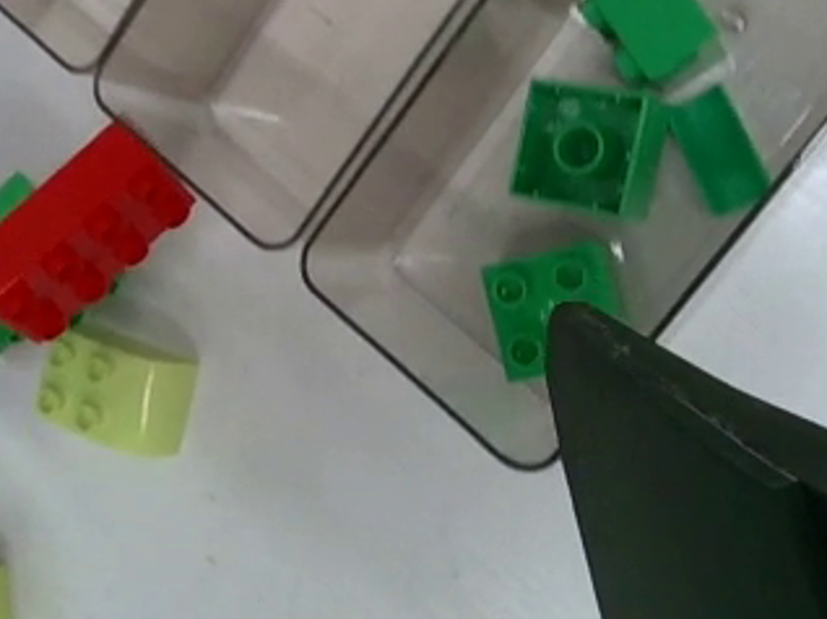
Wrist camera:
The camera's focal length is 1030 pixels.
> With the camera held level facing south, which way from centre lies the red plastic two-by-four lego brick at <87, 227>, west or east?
East
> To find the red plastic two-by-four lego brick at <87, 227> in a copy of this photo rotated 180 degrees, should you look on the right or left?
Right
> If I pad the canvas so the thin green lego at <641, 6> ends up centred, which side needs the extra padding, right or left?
Right
